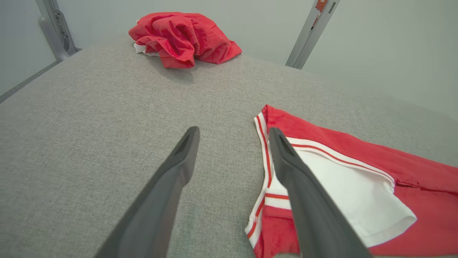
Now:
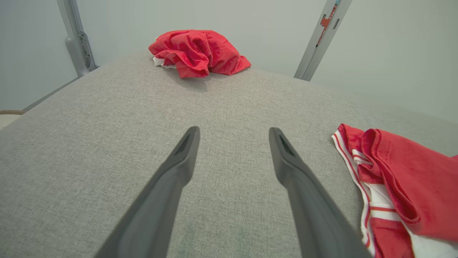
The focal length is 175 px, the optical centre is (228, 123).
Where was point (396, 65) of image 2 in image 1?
[389, 52]
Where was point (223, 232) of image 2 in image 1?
[208, 239]
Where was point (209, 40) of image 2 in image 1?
[194, 26]
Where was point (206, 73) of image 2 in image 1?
[192, 64]
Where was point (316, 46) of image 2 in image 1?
[311, 28]
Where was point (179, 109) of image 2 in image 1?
[163, 104]
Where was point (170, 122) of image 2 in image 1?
[153, 119]
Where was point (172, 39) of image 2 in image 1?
[154, 24]
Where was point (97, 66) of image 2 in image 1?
[77, 48]
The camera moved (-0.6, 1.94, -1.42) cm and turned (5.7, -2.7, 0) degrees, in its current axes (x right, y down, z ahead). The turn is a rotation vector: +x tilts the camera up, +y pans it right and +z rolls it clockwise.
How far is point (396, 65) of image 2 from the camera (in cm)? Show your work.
Same point in image 1: (389, 52)
Lens distortion: too large to triangulate
Depth by eye ≈ 65.5 cm
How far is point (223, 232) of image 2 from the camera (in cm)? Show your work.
Same point in image 1: (208, 239)
Lens distortion: small
Corrected for the turn = (208, 239) rotated by (-5.7, 2.7, 0) degrees = (215, 265)
Disparity in y = 265 - 232 = 33 px
Pixels from centre = 265 - 123 = 142 px
Depth = (focal length · move down - pixels from centre · move ahead) / disparity = (175 · 1.94 - 142 · (-1.42)) / 33 = (339.5 - (-201.64)) / 33 = 541.14 / 33 = 16.4 cm
